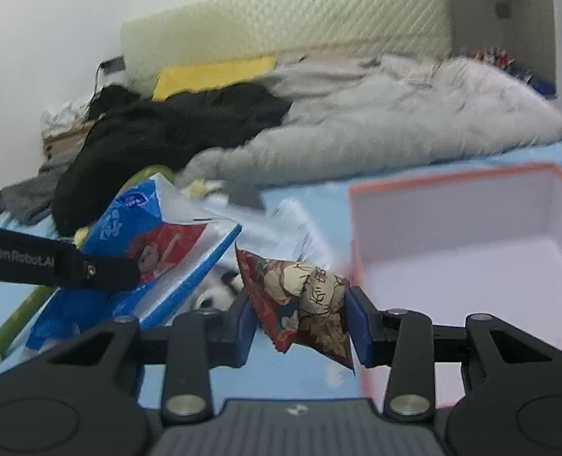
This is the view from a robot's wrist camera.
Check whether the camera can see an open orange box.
Yes.
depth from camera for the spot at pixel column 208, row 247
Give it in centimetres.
About 22.9 cm.
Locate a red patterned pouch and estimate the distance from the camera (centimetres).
column 297, row 303, 13.4 cm
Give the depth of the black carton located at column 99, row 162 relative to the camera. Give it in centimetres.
Black carton not visible.
